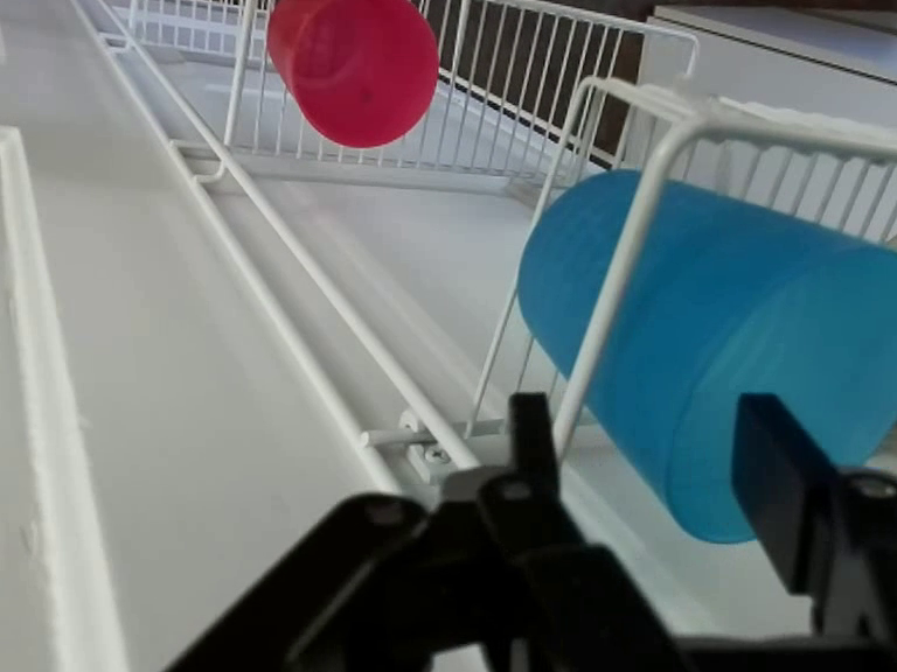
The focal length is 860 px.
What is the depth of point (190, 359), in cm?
26.9
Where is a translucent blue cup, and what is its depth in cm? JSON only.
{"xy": [773, 306], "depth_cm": 17.3}
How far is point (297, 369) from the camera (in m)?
0.276
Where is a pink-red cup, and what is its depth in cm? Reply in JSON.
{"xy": [353, 49], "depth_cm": 42.5}
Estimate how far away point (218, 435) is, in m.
0.234
